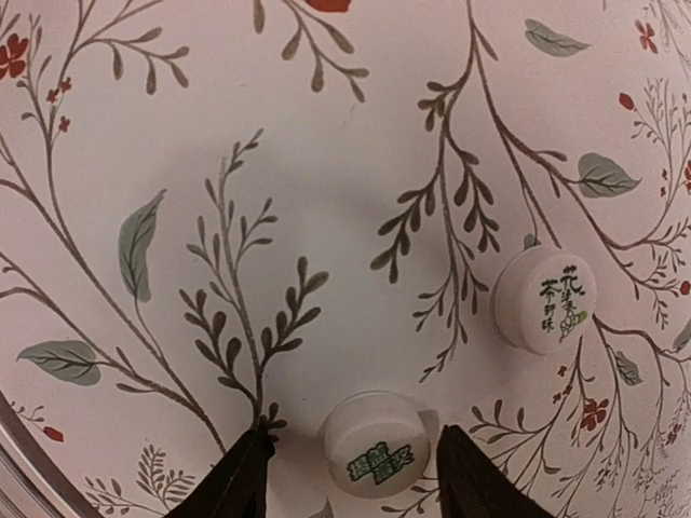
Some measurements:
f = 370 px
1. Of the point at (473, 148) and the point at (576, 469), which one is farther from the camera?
the point at (576, 469)
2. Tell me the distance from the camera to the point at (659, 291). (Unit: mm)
about 104 millimetres
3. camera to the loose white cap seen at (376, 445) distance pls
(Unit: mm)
about 86 millimetres
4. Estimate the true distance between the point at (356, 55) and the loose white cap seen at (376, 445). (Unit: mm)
about 97 millimetres
